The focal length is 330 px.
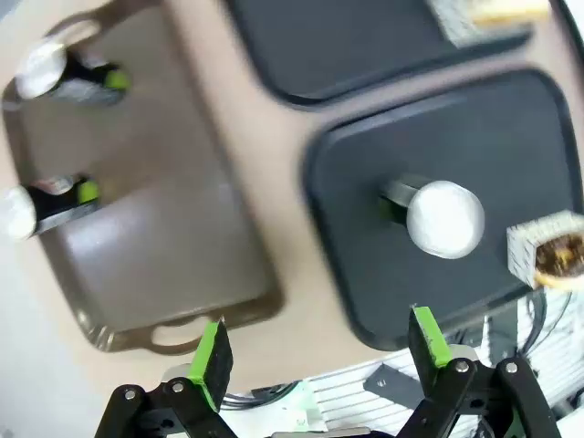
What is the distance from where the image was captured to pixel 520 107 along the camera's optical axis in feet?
0.965

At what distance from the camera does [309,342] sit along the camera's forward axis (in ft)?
1.254

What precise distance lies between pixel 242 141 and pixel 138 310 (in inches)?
9.66

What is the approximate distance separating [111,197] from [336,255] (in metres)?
0.263

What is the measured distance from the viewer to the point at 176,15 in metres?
0.279

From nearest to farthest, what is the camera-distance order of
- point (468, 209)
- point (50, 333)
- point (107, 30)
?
point (468, 209)
point (107, 30)
point (50, 333)

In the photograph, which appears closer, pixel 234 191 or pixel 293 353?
pixel 234 191

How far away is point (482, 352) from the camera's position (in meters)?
0.554

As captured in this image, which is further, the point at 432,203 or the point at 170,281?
the point at 170,281

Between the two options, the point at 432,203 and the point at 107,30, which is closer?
the point at 432,203

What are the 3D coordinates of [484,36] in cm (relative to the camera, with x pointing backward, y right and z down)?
(-27.2, 20.3, -21.7)

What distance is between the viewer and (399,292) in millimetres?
359

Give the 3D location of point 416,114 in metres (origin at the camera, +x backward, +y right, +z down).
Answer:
(-0.305, 0.120, -0.123)

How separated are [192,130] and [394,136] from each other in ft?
0.671

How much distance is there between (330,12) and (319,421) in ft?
2.219

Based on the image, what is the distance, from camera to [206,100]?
307 millimetres

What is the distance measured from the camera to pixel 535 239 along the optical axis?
29.4 cm

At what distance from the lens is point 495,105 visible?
0.296 metres

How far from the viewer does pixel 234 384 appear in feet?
1.337

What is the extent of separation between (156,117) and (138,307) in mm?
230

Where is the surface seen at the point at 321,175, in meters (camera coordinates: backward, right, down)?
(-0.325, 0.023, -0.060)

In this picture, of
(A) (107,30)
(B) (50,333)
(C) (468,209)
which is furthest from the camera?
(B) (50,333)

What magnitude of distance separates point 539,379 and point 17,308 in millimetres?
1084
